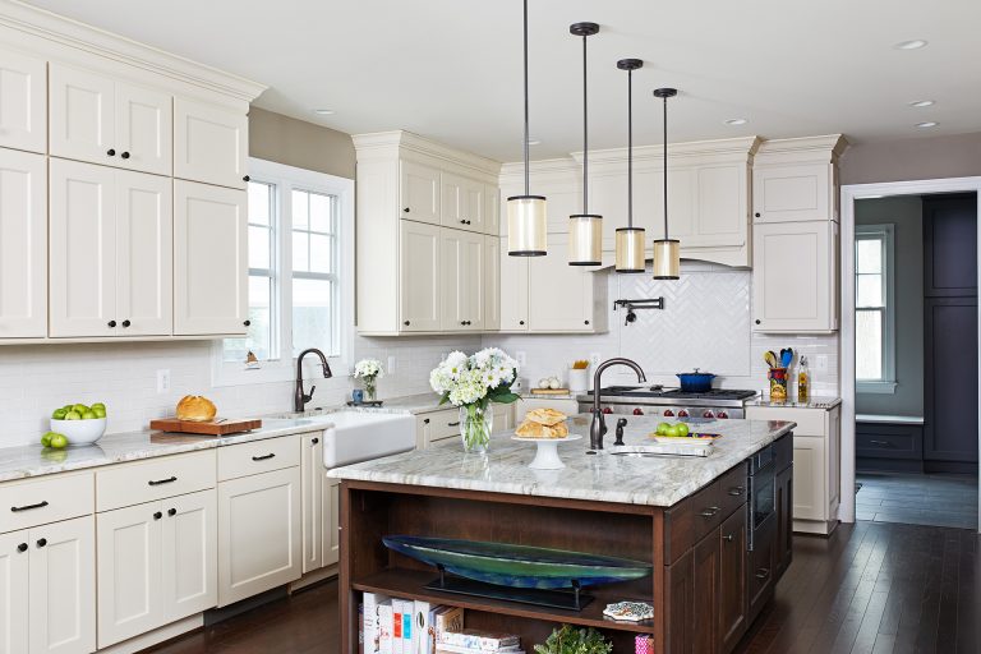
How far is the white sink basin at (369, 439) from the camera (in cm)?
378.9
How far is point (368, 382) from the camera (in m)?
5.93
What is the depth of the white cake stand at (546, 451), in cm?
335.9
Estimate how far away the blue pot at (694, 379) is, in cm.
662.9
